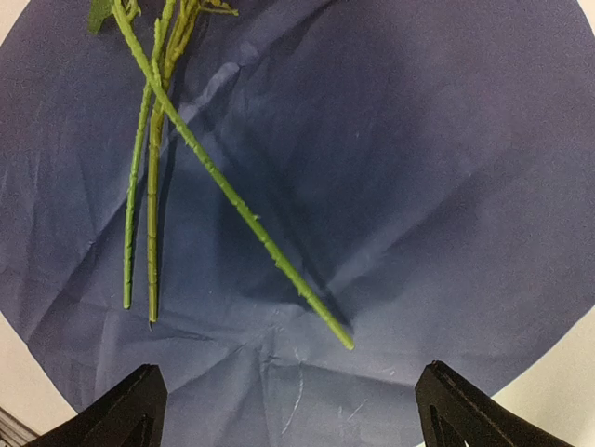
blue sheet (x, y)	418,186
dist the green stems at 239,205 to point 166,313	9.1 cm
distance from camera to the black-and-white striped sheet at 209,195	Not visible
